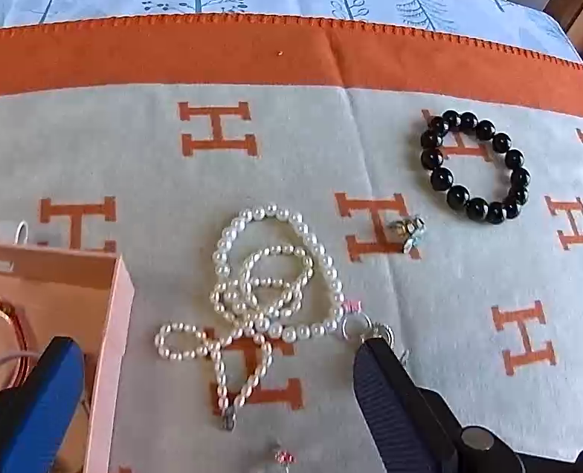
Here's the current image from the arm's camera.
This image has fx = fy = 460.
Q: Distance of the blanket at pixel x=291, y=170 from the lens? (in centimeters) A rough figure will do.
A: 28 centimeters
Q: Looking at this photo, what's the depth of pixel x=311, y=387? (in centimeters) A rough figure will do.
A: 22 centimeters
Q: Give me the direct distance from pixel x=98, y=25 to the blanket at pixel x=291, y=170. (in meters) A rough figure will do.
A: 0.19 meters
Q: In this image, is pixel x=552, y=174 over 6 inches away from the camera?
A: yes
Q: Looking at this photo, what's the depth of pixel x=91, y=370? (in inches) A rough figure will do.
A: 8 inches
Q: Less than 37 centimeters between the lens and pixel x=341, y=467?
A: yes
